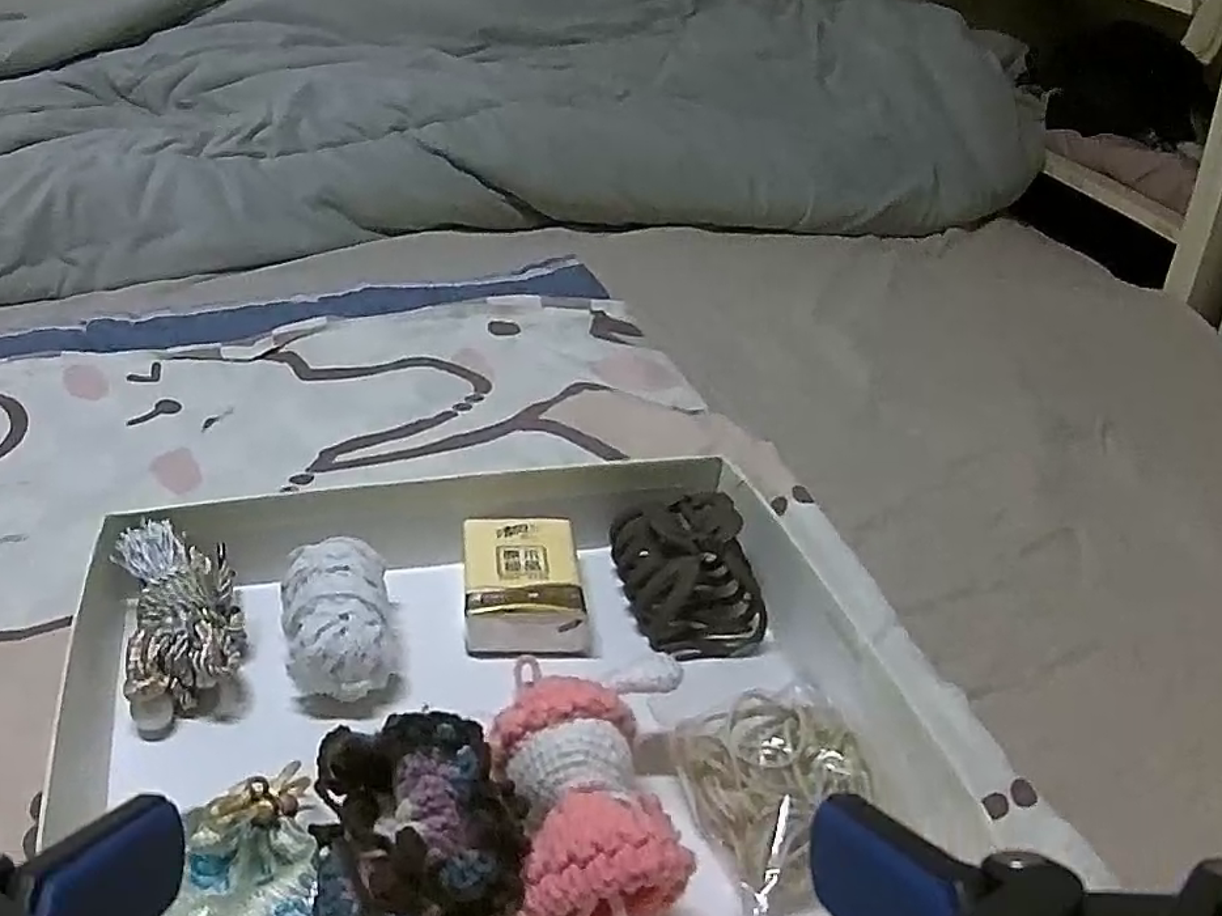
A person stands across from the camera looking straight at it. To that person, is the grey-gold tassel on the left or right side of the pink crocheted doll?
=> Right
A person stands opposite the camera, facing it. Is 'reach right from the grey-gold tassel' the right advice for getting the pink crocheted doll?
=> No
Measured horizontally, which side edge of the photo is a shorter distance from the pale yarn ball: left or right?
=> Left
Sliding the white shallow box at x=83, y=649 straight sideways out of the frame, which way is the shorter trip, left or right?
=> Left
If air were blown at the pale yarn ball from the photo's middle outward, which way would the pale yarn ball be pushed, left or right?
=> Left
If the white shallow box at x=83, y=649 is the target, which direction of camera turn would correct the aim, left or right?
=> Left
